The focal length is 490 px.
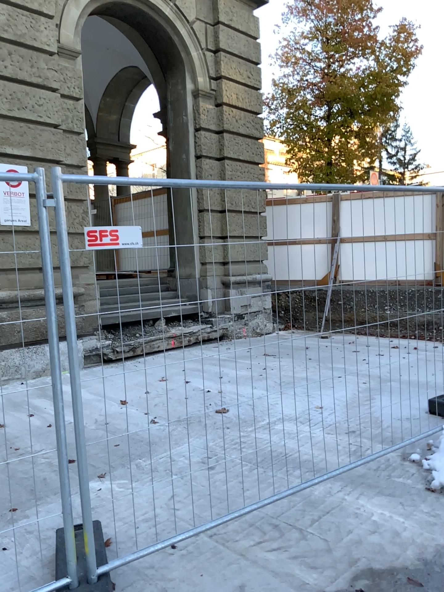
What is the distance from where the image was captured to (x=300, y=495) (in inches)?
124

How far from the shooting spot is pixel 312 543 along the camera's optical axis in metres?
2.62

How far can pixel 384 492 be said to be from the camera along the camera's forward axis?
10.2 ft

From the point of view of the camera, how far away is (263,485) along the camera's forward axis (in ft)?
10.9

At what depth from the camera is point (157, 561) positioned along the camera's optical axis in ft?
8.19

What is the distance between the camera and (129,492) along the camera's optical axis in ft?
10.8

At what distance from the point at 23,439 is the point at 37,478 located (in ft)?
2.82

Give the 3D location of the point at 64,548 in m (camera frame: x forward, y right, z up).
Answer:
(2.19, -0.70, -1.15)

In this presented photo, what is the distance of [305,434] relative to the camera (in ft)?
13.4

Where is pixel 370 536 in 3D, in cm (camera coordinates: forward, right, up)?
(265, 81, -134)

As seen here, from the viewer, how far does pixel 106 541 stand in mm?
2725

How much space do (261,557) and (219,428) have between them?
72.0 inches

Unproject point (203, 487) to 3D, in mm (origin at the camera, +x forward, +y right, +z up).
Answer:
(3344, -120, -1354)

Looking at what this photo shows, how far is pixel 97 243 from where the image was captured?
2.21 meters
